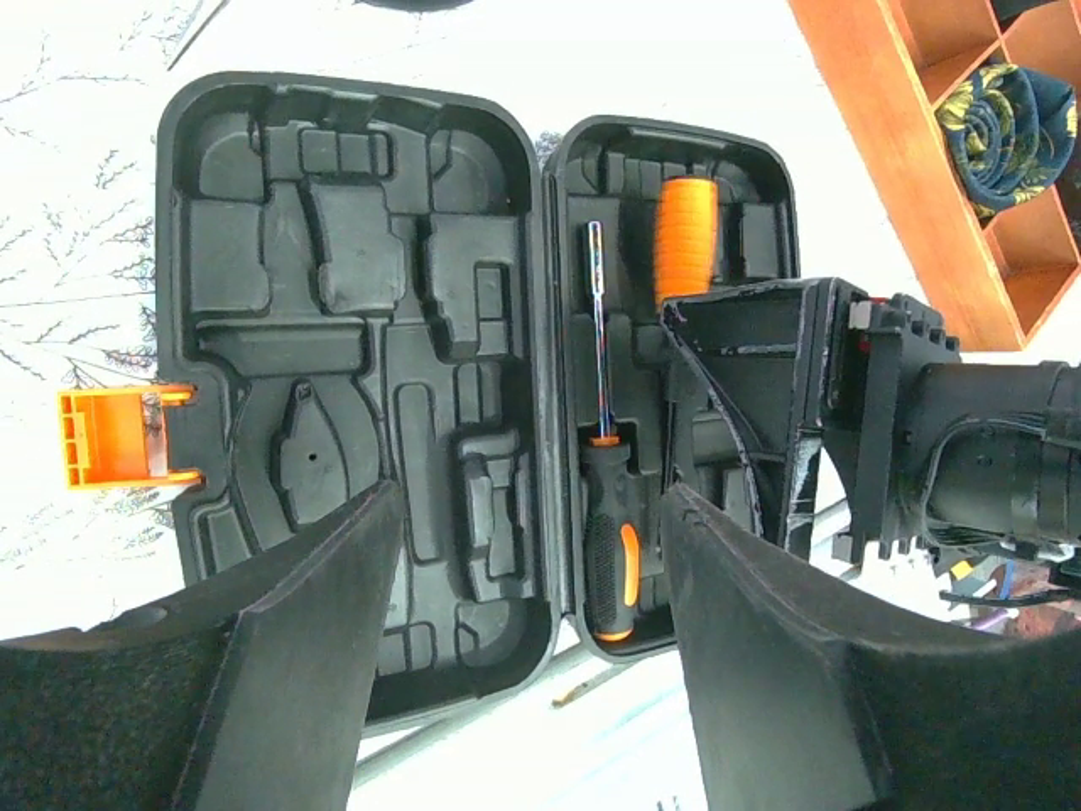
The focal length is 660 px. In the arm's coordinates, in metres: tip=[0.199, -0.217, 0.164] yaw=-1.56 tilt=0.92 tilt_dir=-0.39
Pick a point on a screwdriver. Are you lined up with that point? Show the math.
Screwdriver: at (610, 544)
Going straight down, the gripper lands at: (377, 442)
Gap right in the picture: about 0.102 m
Gap up in the picture: about -0.049 m
Picture right, in the arm's axes = (cos(yaw), sin(yaw)) = (cos(-1.56), sin(-1.56)) = (0.011, -1.000)
Picture up, in the arm's axes = (-sin(yaw), cos(yaw)) = (1.000, 0.011)
Move = gap right * picture right + gap up * picture up = 0.102 * (0.011, -1.000) + (-0.049) * (1.000, 0.011) = (-0.048, -0.103) m
New position = tip + move = (0.199, -0.217) + (-0.048, -0.103) = (0.151, -0.320) m
Length of the move = sqrt((-0.048)^2 + (-0.103)^2) = 0.114 m
Lined up (within 0.02 m)? 0.114 >= 0.02, so no
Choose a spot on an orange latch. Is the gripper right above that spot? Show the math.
Orange latch: at (110, 426)
Going straight down, the gripper lands at: (377, 442)
Gap right in the picture: about -0.095 m
Gap up in the picture: about 0.010 m
Picture right, in the arm's axes = (cos(yaw), sin(yaw)) = (cos(-1.56), sin(-1.56)) = (0.011, -1.000)
Picture up, in the arm's axes = (-sin(yaw), cos(yaw)) = (1.000, 0.011)
Move = gap right * picture right + gap up * picture up = -0.095 * (0.011, -1.000) + 0.010 * (1.000, 0.011) = (0.009, 0.095) m
New position = tip + move = (0.199, -0.217) + (0.009, 0.095) = (0.208, -0.122) m
Length of the move = sqrt(0.009^2 + 0.095^2) = 0.095 m
Lined up (within 0.02 m)? 0.095 >= 0.02, so no
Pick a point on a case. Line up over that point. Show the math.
Case: at (374, 286)
Going straight down, the gripper lands at: (377, 442)
Gap right in the picture: about -0.005 m
Gap up in the picture: about 0.063 m
Picture right, in the arm's axes = (cos(yaw), sin(yaw)) = (cos(-1.56), sin(-1.56)) = (0.011, -1.000)
Picture up, in the arm's axes = (-sin(yaw), cos(yaw)) = (1.000, 0.011)
Move = gap right * picture right + gap up * picture up = -0.005 * (0.011, -1.000) + 0.063 * (1.000, 0.011) = (0.063, 0.006) m
New position = tip + move = (0.199, -0.217) + (0.063, 0.006) = (0.262, -0.211) m
Length of the move = sqrt(0.063^2 + 0.006^2) = 0.063 m
Lined up to begin with (within 0.02 m)? 0.063 >= 0.02, so no
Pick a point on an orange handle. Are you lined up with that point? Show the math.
Orange handle: at (688, 215)
Going straight down, the gripper lands at: (377, 442)
Gap right in the picture: about 0.133 m
Gap up in the picture: about 0.103 m
Picture right, in the arm's axes = (cos(yaw), sin(yaw)) = (cos(-1.56), sin(-1.56)) = (0.011, -1.000)
Picture up, in the arm's axes = (-sin(yaw), cos(yaw)) = (1.000, 0.011)
Move = gap right * picture right + gap up * picture up = 0.133 * (0.011, -1.000) + 0.103 * (1.000, 0.011) = (0.104, -0.132) m
New position = tip + move = (0.199, -0.217) + (0.104, -0.132) = (0.303, -0.349) m
Length of the move = sqrt(0.104^2 + (-0.132)^2) = 0.168 m
Lined up (within 0.02 m)? 0.168 >= 0.02, so no
